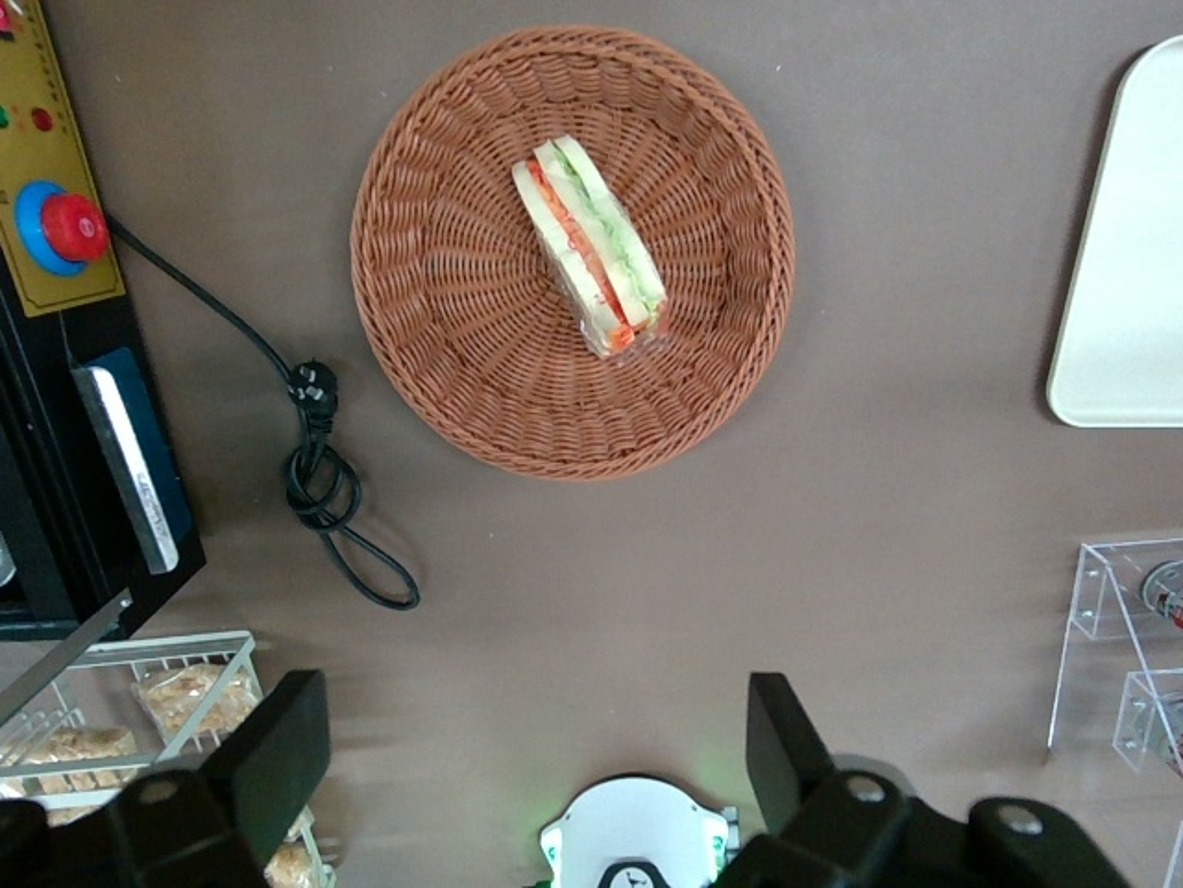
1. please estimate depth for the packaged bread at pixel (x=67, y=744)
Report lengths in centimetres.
56
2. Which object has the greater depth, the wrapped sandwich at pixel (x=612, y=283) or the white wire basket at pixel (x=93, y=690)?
white wire basket
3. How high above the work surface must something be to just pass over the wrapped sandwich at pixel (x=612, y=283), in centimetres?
13
